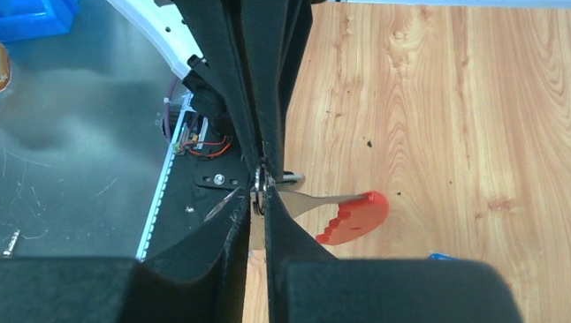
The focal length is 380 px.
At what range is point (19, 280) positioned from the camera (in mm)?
32

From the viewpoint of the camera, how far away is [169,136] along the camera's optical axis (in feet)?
1.699

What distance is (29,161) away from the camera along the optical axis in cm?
52.1

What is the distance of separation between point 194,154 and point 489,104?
39.6 cm

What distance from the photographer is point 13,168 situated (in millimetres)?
517

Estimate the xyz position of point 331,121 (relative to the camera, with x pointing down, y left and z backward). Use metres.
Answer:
(-0.055, -0.062, -0.513)

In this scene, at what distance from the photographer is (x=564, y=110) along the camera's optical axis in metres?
0.493

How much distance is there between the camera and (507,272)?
0.416 meters

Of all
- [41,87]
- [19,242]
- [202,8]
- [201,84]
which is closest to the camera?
[202,8]

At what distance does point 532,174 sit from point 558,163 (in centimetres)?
3.5

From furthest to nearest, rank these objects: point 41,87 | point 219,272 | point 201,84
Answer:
point 41,87
point 201,84
point 219,272

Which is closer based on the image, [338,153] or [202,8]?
[202,8]

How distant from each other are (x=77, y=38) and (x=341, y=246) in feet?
1.783

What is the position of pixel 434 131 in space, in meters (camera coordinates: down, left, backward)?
(-0.039, -0.191, -0.494)

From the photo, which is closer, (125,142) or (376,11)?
(125,142)

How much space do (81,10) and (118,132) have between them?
28.3cm

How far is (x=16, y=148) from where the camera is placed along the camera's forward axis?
531 mm

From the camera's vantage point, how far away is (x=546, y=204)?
445 mm

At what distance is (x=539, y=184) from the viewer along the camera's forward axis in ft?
1.494

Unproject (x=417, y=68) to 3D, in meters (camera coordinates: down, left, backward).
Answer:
(-0.133, -0.187, -0.540)

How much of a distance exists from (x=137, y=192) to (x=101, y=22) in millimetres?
337

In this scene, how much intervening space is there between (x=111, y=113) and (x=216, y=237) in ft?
1.702

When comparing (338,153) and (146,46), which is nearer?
(338,153)
